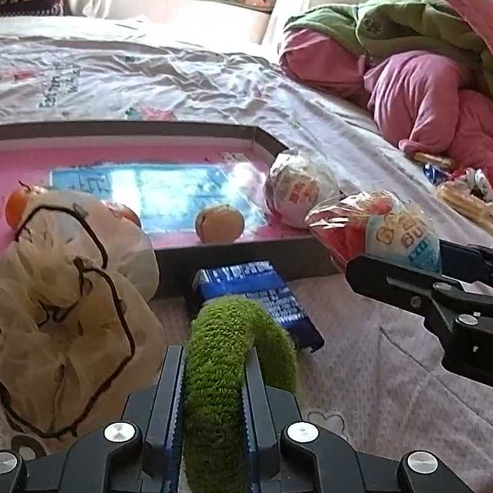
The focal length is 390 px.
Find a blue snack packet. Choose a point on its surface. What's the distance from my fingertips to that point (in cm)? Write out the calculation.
Where the fingertips would meet: at (215, 358), depth ≈ 13.1 cm
Blue snack packet: at (254, 281), depth ≈ 21.4 cm
Forward = object depth - fingertip depth = 21.4 - 13.1 = 8.3 cm
Right of the fingertips ≈ 2.2 cm
Down from the fingertips ≈ -2.2 cm
Straight-line distance = √(forward² + right² + down²) = √(8.3² + 2.2² + (-2.2)²) = 8.9 cm
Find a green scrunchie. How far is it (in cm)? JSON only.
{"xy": [230, 326], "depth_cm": 11.1}
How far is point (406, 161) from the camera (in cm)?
63.9
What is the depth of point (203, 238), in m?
0.263
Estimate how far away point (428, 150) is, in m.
0.635
